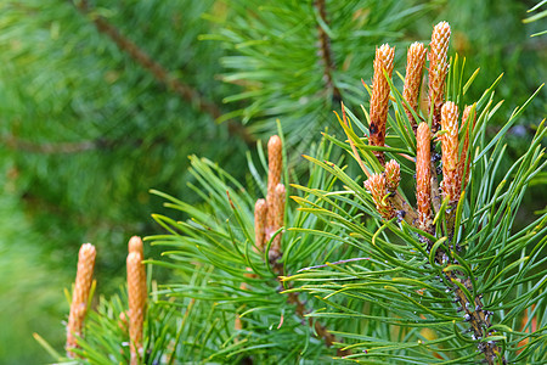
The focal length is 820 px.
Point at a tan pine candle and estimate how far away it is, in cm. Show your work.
Location: (381, 97)
Endpoints: (378, 159), (384, 44)
Size in the image = sqrt((384 - 378)^2 + (159 - 44)^2) = 115 px
Physical size: about 5.2 cm
Depth = focal length * physical size / size in the image = 820 * 5.2 / 115 = 37.1 cm
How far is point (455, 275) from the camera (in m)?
0.383
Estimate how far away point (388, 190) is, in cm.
37.1
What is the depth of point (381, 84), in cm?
36.3
